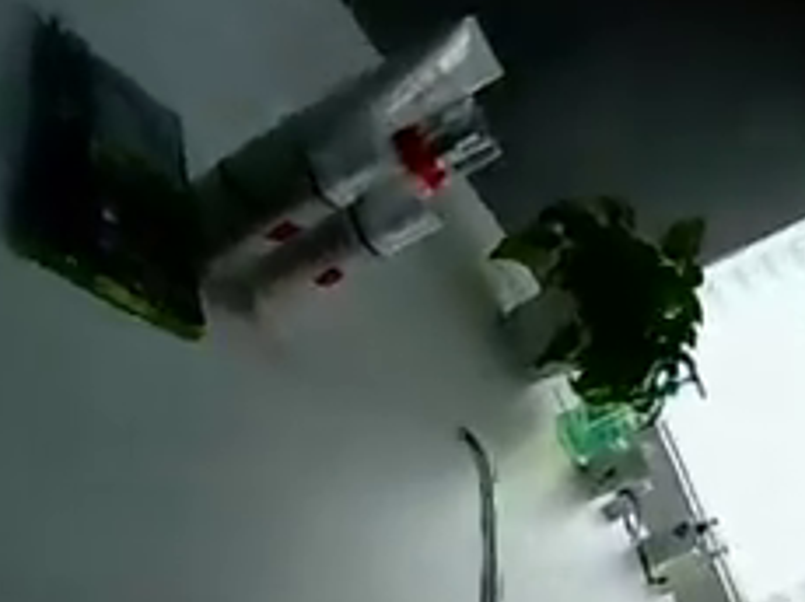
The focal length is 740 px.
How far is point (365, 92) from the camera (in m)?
0.350
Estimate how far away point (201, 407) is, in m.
0.317
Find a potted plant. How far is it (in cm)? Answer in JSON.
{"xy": [610, 316], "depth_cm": 115.3}
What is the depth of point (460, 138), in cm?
40.3
